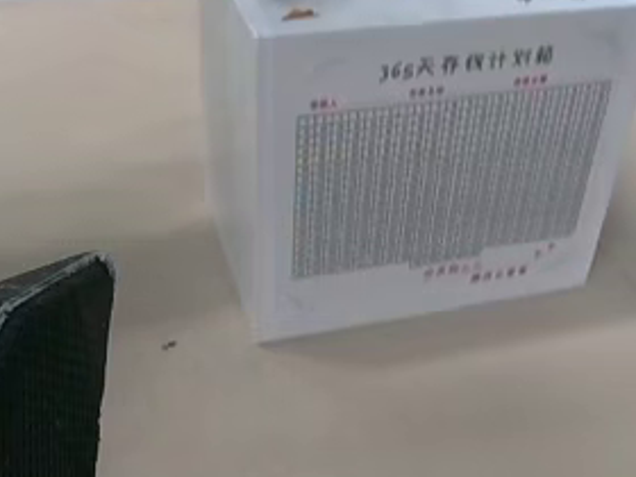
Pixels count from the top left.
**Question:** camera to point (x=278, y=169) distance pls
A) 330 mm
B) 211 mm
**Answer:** A

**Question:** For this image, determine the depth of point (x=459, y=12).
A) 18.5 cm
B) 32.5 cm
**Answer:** B

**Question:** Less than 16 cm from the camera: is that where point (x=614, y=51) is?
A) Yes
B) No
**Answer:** B

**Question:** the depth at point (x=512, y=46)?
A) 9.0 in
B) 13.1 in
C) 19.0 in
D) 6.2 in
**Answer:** B

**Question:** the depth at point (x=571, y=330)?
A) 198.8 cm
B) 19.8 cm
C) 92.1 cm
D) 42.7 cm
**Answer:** D

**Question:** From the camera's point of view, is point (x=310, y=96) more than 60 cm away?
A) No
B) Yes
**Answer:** A

